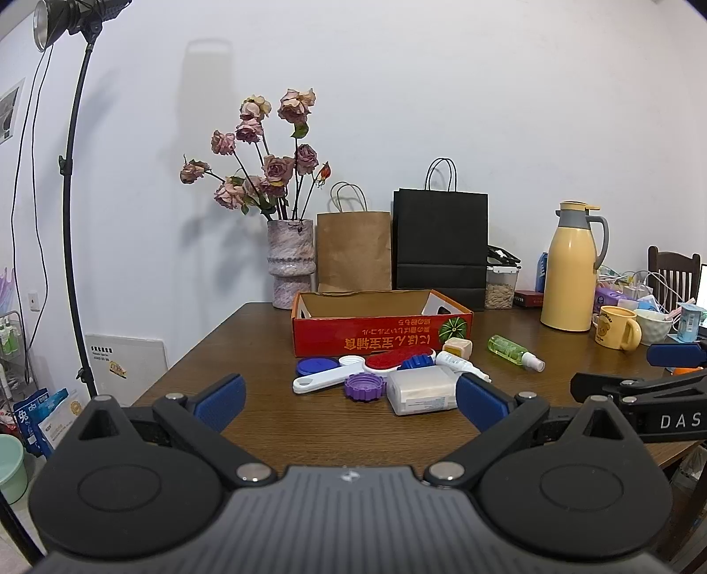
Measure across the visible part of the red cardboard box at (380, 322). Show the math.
Real span ≈ 32.7 cm
Edges: (292, 324), (472, 320)
Span in pixels = √((472 − 292)² + (324 − 320)²) = 180 px
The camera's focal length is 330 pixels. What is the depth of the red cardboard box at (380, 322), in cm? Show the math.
Depth = focal length × real span ÷ span in pixels = 330 × 32.7 ÷ 180 = 60.0 cm
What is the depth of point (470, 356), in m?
0.566
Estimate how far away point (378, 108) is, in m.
0.875
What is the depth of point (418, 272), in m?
0.865
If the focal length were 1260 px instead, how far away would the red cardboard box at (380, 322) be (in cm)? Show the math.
Depth = focal length × real span ÷ span in pixels = 1260 × 32.7 ÷ 180 = 228.9 cm
